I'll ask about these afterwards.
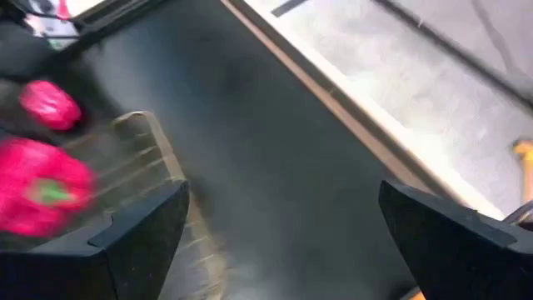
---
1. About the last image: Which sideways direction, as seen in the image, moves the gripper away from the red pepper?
right
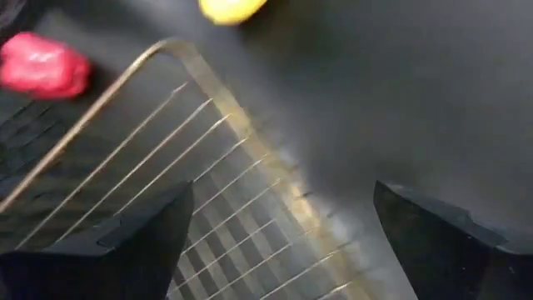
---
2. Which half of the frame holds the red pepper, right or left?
left
